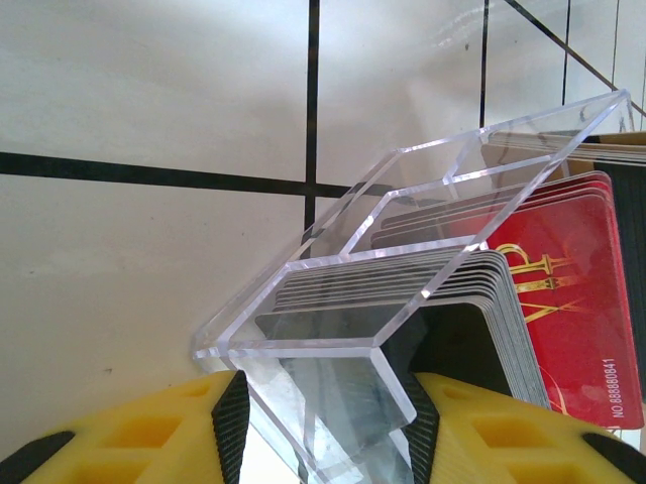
What's the depth of the point at x=312, y=295 in this frame?
The camera is 0.091 m from the point at x=312, y=295.
Estimate the distance from the camera to the point at x=75, y=198.
Maybe 0.079 m.
Do you think the point at x=639, y=179 or the point at x=206, y=436 is closer to the camera?
The point at x=206, y=436 is the nearer one.
I need the actual distance from the point at x=58, y=277 to the red card at x=564, y=304, not the on-screen one.
Straight line: 0.118 m.
Quick one: the red card at x=564, y=304 or the point at x=525, y=92, which is farther out from the camera?
It would be the point at x=525, y=92.
